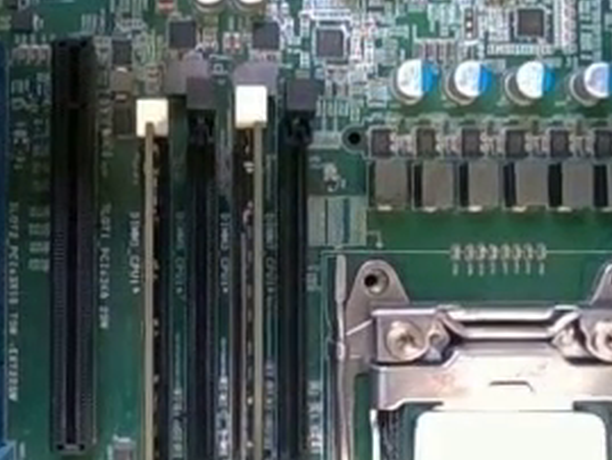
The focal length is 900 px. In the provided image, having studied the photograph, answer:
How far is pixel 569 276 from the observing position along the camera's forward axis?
212 mm

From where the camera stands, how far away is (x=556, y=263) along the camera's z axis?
0.693 feet

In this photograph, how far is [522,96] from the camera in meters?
0.207

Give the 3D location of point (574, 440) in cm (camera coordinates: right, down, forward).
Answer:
(5.8, 4.6, 20.5)

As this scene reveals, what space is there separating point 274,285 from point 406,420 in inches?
1.62

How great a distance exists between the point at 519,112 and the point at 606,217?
0.031 metres

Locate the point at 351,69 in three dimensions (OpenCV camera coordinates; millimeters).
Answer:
(10, -36, 206)

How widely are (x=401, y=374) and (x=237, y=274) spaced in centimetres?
4.2

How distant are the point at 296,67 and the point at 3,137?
69 millimetres

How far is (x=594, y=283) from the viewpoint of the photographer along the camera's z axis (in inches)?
8.36

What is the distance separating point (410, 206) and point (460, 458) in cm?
5.6

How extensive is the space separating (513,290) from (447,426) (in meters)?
0.034

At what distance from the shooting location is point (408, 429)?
20.1 centimetres

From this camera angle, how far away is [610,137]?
21.4 centimetres

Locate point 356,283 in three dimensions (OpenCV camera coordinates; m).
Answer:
(0.011, 0.012, 0.204)

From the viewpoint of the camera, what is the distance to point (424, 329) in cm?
20.3

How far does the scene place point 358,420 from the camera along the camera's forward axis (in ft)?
0.663

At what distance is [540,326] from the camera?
0.207m
